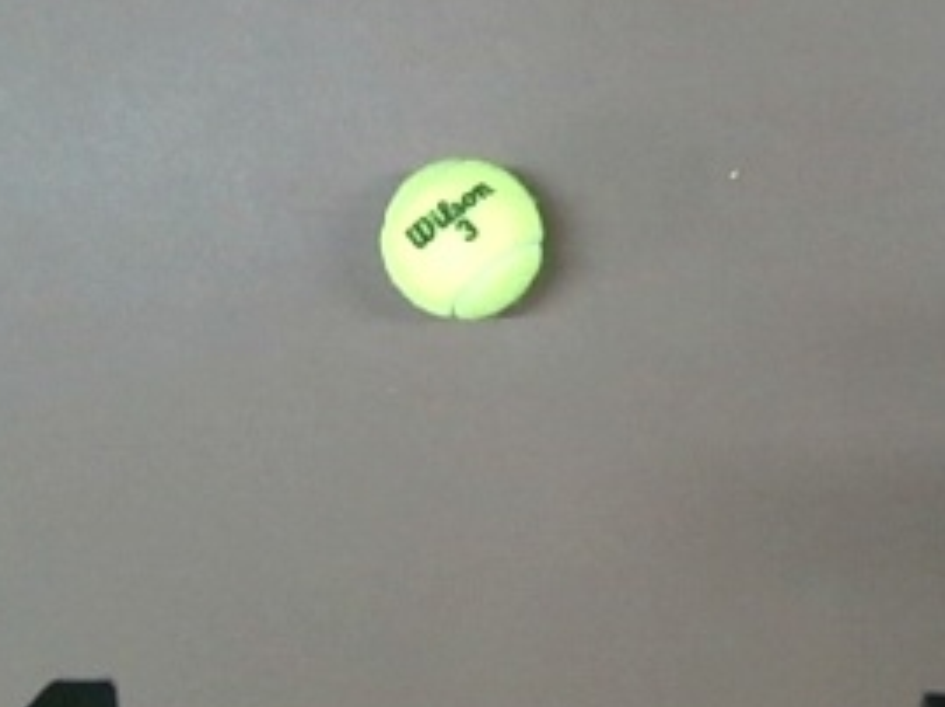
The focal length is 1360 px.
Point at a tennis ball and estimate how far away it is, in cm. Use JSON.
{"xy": [460, 243], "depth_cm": 55.6}
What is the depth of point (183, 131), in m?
0.62
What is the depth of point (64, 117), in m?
0.62
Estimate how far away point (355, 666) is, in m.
0.62
